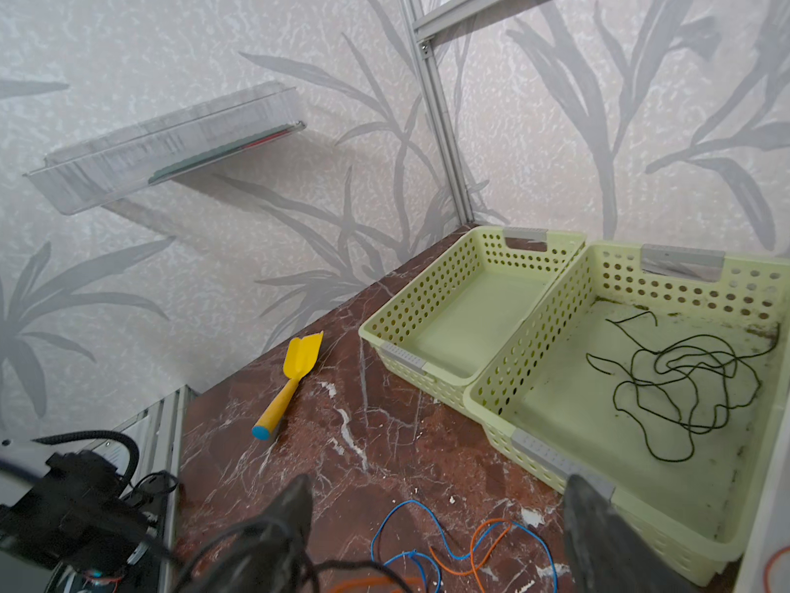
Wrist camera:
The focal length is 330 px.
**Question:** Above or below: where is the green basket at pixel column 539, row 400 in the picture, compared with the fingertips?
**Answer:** above

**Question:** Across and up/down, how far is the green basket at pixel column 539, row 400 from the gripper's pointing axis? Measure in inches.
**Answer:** right 4.7; down 7.3

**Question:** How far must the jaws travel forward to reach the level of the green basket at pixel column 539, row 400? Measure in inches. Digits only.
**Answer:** 9.3

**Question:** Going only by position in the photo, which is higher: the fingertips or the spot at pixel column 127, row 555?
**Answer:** the fingertips

